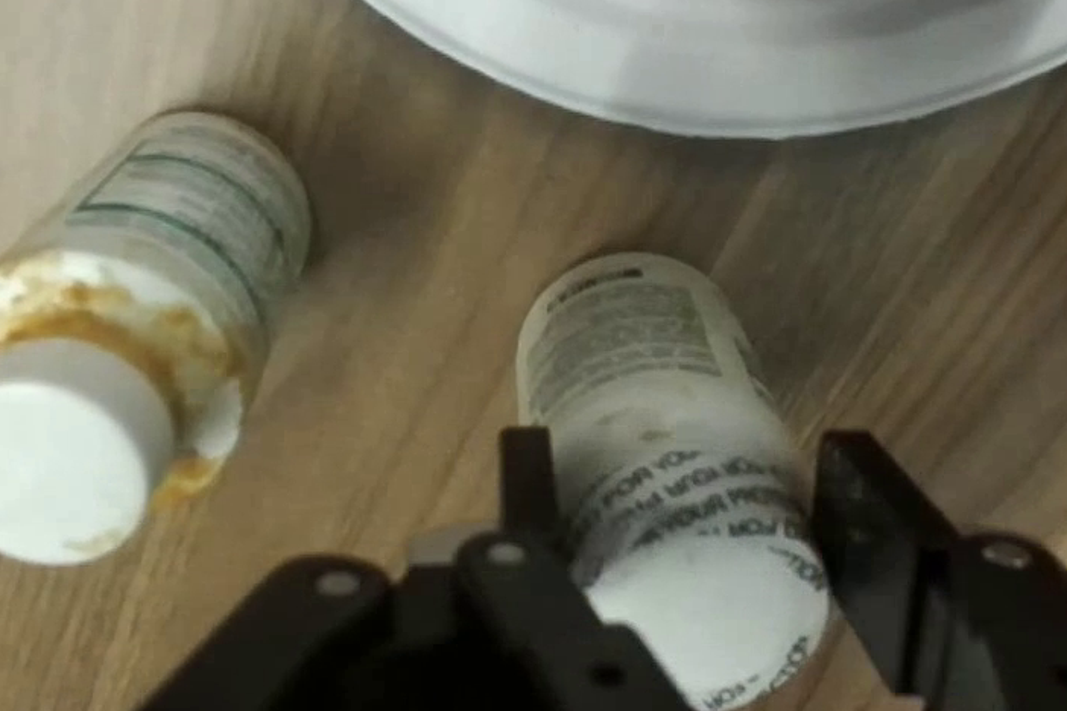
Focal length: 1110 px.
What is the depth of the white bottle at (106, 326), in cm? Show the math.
Real span ~ 3.9 cm
Endpoints: (21, 240), (230, 450)
Apparent span = sqrt((230 - 21)**2 + (450 - 240)**2) = 296 px
Distance = focal length * real span / apparent span = 1110 * 3.9 / 296 = 14.6 cm
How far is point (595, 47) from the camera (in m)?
0.185
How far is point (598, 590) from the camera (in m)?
0.156
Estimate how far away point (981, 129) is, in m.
0.212
